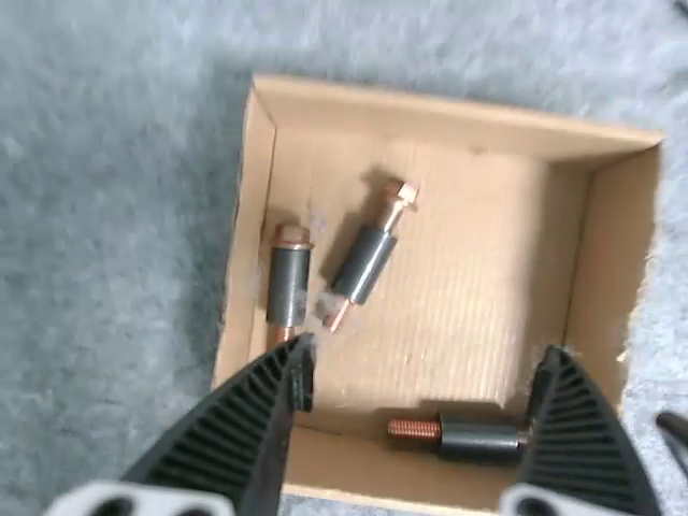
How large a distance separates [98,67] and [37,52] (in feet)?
0.097

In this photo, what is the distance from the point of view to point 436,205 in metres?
0.226

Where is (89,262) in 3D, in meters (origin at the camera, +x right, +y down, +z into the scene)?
(-0.125, 0.002, 0.229)

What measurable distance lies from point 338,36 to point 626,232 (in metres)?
0.152

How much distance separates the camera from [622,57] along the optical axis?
0.724 feet

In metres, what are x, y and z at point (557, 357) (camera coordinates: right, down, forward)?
(0.045, 0.022, 0.110)

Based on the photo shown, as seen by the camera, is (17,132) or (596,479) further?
(17,132)

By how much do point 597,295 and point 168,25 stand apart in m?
0.226

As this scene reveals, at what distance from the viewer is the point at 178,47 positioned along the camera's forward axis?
0.728 ft

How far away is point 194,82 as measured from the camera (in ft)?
0.732

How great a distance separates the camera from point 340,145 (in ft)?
0.735

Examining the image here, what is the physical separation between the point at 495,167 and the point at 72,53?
0.658 ft

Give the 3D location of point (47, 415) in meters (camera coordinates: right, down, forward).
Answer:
(-0.148, 0.076, 0.233)

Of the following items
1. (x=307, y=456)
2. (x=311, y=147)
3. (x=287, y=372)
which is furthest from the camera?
(x=311, y=147)

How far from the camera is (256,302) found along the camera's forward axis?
0.222 meters

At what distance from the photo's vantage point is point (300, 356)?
0.112 meters

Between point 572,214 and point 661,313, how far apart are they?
0.206 feet

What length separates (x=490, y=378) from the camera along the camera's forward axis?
0.230m

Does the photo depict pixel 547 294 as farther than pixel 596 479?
Yes

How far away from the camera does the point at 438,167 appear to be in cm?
22.4

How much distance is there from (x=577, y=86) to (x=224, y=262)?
0.182 meters

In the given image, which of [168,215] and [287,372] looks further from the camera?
[168,215]

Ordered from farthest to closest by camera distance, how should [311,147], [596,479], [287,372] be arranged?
[311,147] > [287,372] > [596,479]
